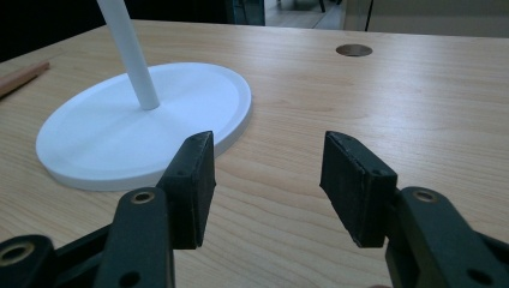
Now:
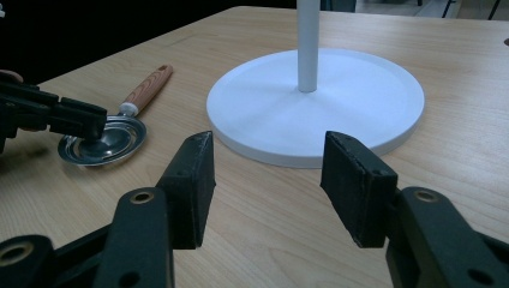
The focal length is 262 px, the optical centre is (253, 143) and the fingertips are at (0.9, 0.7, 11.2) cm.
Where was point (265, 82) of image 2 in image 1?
[113, 102]
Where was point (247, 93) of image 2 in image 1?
[90, 116]
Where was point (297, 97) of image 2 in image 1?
[138, 116]
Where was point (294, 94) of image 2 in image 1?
[137, 112]
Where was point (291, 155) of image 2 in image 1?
[113, 178]
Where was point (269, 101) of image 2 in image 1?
[109, 123]
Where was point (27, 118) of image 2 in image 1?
out of view
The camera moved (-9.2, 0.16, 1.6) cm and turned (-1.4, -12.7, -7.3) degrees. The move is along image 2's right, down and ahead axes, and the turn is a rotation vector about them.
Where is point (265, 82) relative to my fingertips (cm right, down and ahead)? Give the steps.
In image 1: (113, 102)
Lens distortion: small
Without the rotation = (113, 102) rotated by (1.4, 12.7, 7.3) degrees = (186, 87)
Parallax in x = 186 − 265 = -79 px
Pixels from centre = 186 − 253 = -67 px
Depth = (focal length × move right − pixels from centre × move ahead) / parallax = (262 × (-9.2) − (-67) × 1.6) / (-79) = (-2410.4 − (-107.2)) / (-79) = -2303.2 / (-79) = 29.2 cm
Right of the camera = (x − centre x) × depth / focal length = (265 − 253) × 29.2 / 262 = 1.3 cm
Down from the camera = (y − centre y) × depth / focal length = (82 − 143) × 29.2 / 262 = -6.8 cm
Offset = (right, down, depth) − fingertips = (1.3, -6.8, 29.2) − (0.9, 0.7, 11.2) = (0.4, -7.5, 18.0) cm
Between the fingers? no
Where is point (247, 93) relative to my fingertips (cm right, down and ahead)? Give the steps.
In image 1: (90, 116)
Lens distortion: small
Without the rotation = (90, 116) rotated by (1.4, 12.7, 7.3) degrees = (166, 97)
Parallax in x = 166 − 247 = -81 px
Pixels from centre = 166 − 253 = -87 px
Depth = (focal length × move right − pixels from centre × move ahead) / parallax = (262 × (-9.2) − (-87) × 1.6) / (-81) = (-2410.4 − (-139.2)) / (-81) = -2271.2 / (-81) = 28.0 cm
Right of the camera ≈ -0.6 cm
Down from the camera ≈ -5.5 cm
Offset = (right, down, depth) − fingertips = (-0.6, -5.5, 28.0) − (0.9, 0.7, 11.2) = (-1.5, -6.2, 16.8) cm
Between the fingers? no
